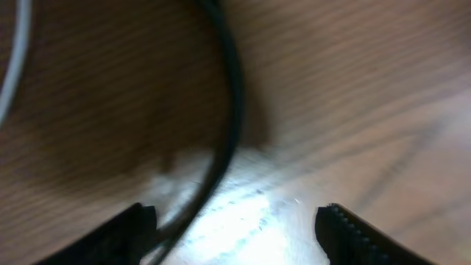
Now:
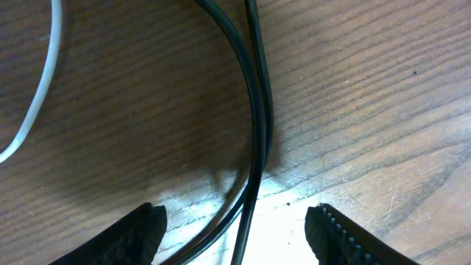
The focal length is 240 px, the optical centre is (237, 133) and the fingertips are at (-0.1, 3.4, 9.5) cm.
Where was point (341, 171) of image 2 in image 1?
[310, 161]
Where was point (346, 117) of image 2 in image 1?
[316, 109]
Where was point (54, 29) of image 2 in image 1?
[20, 37]
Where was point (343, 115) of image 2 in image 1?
[313, 108]
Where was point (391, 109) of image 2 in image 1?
[356, 102]
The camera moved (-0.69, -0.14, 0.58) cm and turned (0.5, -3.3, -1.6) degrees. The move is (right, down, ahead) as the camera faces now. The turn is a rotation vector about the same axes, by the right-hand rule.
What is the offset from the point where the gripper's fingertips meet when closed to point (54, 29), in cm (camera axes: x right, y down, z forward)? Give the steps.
In image 1: (20, 37)
Lens distortion: small
Corrected for the turn = (20, 37) rotated by (-0.5, 3.3, 1.6) degrees = (47, 38)
Shift in y = 38 - 29 = 9 px, too small to triangulate
Depth by eye ≈ 9.1 cm
Right of the camera = (x - centre x) · depth / focal length = (54 - 237) · 9.1 / 240 = -6.9 cm
Down from the camera = (y - centre y) · depth / focal length = (29 - 133) · 9.1 / 240 = -3.9 cm
From the fingertips = (right, down, depth) - fingertips = (-6.9, -3.9, 9.1) - (-0.1, 3.4, 9.5) = (-6.8, -7.3, -0.4) cm
Between the fingers? no
